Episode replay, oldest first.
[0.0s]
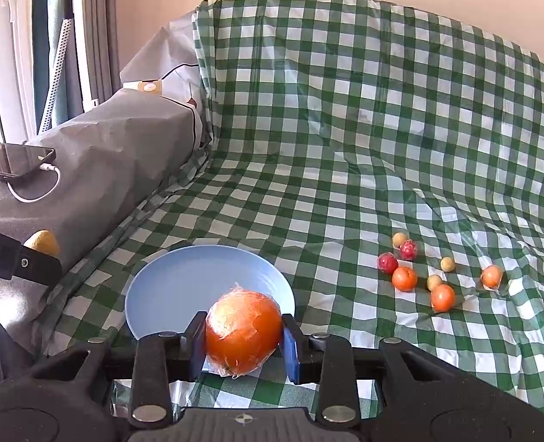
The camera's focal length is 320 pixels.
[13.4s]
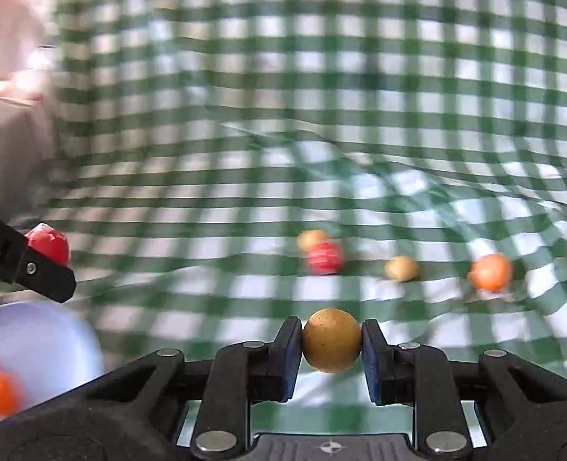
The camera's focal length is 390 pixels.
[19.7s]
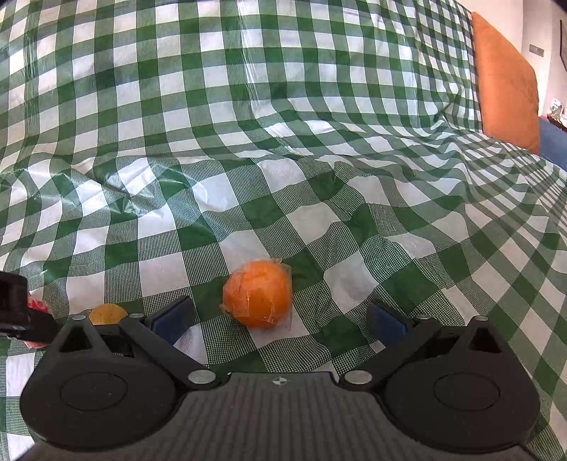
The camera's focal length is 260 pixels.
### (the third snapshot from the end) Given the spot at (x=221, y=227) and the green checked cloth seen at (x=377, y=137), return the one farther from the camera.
green checked cloth seen at (x=377, y=137)

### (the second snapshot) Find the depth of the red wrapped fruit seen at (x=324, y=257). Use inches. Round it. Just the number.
14

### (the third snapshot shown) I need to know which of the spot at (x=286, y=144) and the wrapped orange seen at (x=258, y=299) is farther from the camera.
spot at (x=286, y=144)

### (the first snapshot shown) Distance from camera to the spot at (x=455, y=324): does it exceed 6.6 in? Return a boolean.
True

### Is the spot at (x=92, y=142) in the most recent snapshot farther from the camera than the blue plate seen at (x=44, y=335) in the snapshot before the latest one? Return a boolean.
False

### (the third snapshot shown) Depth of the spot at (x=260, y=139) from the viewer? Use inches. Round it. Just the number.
12

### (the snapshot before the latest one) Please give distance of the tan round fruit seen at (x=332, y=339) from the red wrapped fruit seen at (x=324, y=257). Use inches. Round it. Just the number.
10

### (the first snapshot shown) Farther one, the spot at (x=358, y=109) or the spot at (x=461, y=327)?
spot at (x=358, y=109)

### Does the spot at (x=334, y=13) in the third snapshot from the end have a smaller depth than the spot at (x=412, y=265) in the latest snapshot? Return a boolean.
False

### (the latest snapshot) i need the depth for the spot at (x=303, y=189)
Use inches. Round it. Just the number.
8

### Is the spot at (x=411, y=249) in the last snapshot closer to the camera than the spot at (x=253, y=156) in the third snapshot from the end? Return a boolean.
True

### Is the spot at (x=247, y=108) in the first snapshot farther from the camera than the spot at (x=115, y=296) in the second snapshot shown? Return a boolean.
True

